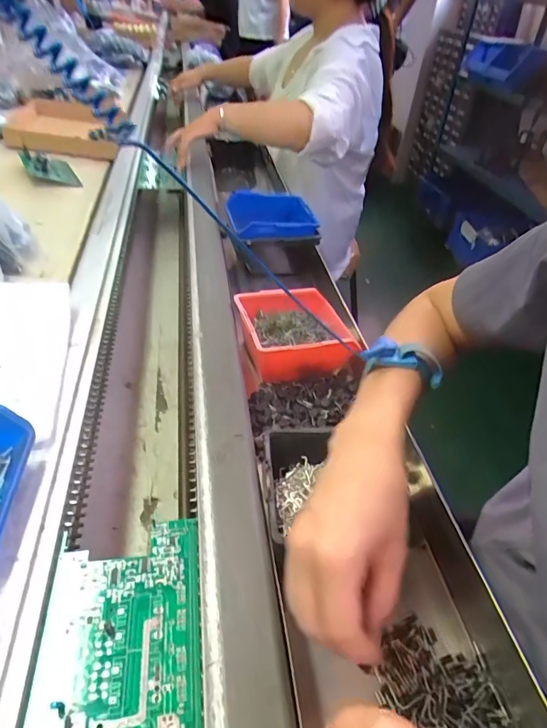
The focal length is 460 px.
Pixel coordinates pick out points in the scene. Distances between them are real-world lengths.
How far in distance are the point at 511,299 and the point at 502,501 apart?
0.607 ft

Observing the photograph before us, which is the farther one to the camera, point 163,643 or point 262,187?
point 262,187

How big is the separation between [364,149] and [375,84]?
12.6 centimetres

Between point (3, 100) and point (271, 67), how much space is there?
0.728 metres

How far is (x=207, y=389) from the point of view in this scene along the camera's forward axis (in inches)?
17.44

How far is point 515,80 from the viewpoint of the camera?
5.605 feet

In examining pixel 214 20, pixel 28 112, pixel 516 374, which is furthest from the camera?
pixel 214 20

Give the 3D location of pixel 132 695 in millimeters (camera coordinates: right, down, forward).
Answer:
(-81, 192, 265)

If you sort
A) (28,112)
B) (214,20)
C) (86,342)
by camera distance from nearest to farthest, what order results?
(86,342)
(28,112)
(214,20)

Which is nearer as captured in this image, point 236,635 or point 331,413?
point 236,635

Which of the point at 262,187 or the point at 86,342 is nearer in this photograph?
the point at 86,342

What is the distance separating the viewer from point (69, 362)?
46.0cm

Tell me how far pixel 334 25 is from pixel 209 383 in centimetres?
93.4

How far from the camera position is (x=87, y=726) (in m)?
0.252

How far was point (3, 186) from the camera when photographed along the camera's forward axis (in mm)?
928

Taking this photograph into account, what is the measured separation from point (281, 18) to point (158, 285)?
83.30 inches

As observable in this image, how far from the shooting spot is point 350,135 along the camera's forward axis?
0.921 meters

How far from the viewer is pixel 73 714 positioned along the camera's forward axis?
0.253m

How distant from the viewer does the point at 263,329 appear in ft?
1.849

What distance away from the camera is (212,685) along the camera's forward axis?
0.264 metres

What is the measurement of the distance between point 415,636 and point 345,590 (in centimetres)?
14.5

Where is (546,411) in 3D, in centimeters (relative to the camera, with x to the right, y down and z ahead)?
(15.6, 2.7, 26.2)

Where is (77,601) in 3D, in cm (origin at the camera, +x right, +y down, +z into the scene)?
(-12.9, 15.6, 30.1)
